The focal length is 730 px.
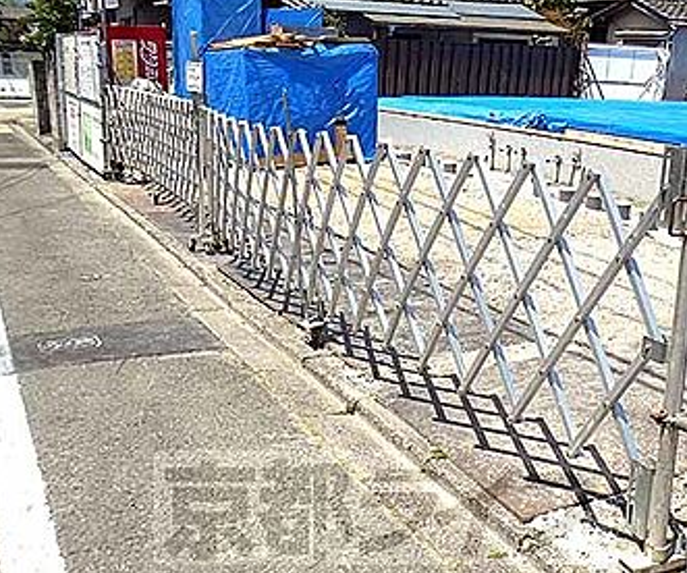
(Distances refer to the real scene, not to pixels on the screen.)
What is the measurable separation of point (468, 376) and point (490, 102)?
10397 millimetres

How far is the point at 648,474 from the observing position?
2438 millimetres

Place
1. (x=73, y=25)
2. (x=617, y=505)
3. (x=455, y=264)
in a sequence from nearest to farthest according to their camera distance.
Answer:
1. (x=617, y=505)
2. (x=455, y=264)
3. (x=73, y=25)

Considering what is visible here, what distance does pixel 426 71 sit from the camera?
14804 millimetres

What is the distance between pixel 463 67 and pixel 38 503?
13.8 meters

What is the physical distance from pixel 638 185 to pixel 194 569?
707 centimetres

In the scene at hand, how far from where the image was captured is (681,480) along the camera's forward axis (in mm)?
2928

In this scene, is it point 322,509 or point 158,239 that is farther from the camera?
point 158,239

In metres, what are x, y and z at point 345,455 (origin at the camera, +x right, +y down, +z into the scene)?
(0.01, 0.73, 3.24)

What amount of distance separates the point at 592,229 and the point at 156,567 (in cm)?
566

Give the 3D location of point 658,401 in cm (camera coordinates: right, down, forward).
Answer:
(158, 57, 364)

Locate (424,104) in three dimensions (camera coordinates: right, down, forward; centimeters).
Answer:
(142, -318, 1263)

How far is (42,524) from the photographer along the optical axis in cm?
277

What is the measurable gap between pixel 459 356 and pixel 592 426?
96cm

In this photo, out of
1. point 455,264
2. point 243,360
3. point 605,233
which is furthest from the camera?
point 605,233

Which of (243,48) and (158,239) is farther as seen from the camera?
(243,48)

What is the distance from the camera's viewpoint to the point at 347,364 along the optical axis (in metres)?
4.11

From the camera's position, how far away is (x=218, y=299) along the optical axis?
5.25 m

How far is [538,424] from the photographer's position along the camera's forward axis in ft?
11.3

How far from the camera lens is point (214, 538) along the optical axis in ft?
8.80

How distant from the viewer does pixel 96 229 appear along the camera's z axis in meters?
7.31

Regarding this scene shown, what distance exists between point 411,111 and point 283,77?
115 inches

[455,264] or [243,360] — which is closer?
[243,360]
